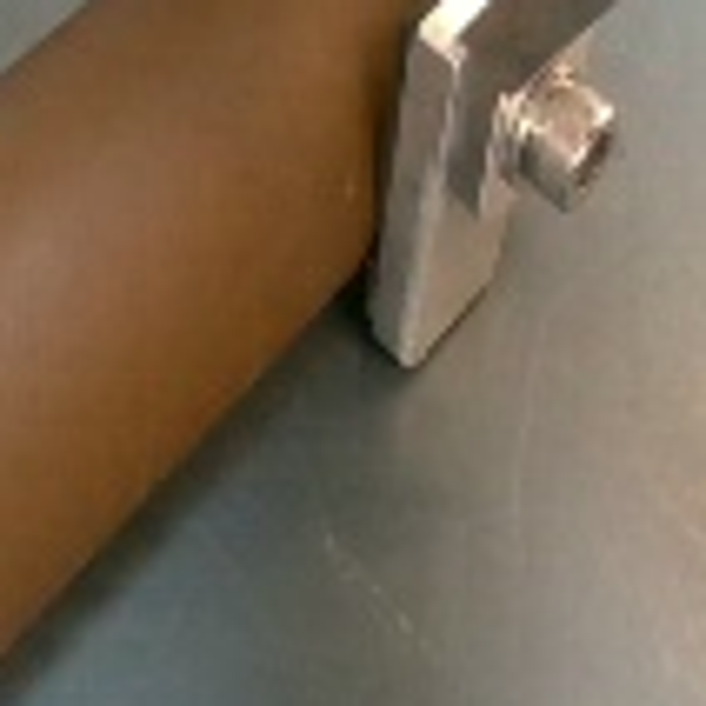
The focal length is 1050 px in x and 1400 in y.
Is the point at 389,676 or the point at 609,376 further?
the point at 609,376

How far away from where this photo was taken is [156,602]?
12.6cm

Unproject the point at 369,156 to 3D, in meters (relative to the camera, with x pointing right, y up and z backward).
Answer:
(0.002, 0.019, -0.140)

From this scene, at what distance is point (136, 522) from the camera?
0.13 meters

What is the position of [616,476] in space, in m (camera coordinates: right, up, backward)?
(0.033, -0.012, -0.136)

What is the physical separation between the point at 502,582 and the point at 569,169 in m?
0.04

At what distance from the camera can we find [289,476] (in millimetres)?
135

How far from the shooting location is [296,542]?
0.13 meters

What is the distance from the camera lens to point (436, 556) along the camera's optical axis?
0.426 feet

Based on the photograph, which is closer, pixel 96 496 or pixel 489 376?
pixel 96 496

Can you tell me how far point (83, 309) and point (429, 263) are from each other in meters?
0.04

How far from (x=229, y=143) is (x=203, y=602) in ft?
0.14

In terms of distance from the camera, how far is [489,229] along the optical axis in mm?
137

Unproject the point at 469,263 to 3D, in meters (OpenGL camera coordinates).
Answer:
(0.015, 0.009, -0.139)

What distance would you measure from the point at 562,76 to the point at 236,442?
5.3 centimetres

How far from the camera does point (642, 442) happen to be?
13.8 cm

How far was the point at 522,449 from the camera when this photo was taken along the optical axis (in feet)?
0.45

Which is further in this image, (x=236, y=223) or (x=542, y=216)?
(x=542, y=216)

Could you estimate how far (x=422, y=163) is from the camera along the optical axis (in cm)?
12.7

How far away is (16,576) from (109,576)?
14 mm

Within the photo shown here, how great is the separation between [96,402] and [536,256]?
0.219ft
